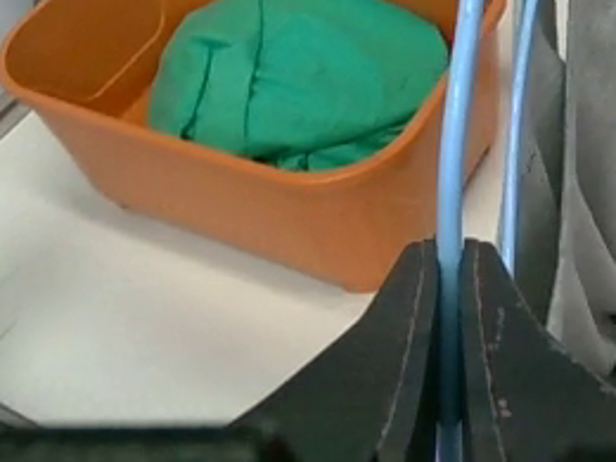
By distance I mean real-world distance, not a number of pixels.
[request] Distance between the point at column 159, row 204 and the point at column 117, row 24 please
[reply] Around 197 mm.
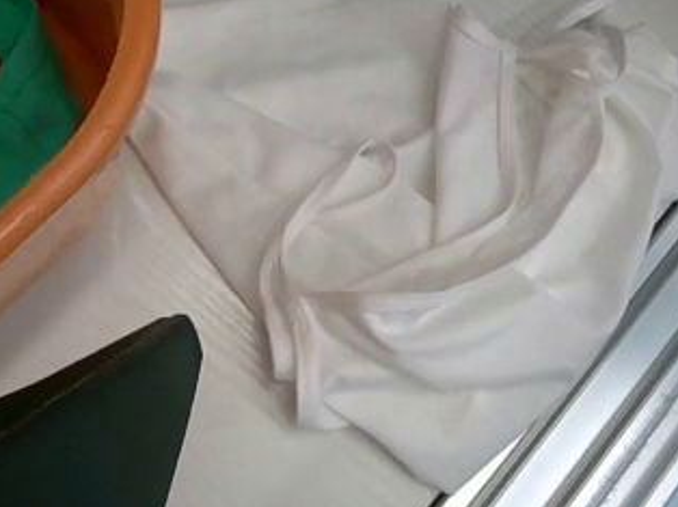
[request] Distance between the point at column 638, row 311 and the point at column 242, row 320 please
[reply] Around 195 mm.
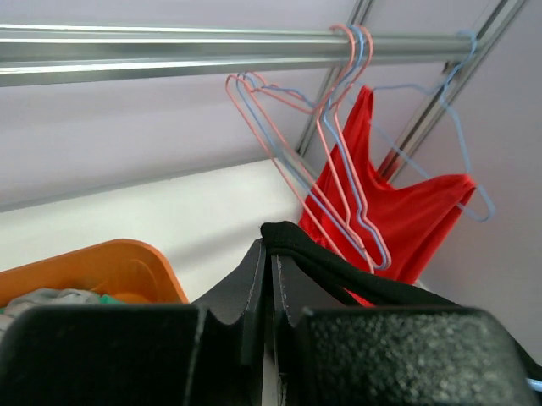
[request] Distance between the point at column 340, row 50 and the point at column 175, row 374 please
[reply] Around 378 mm.
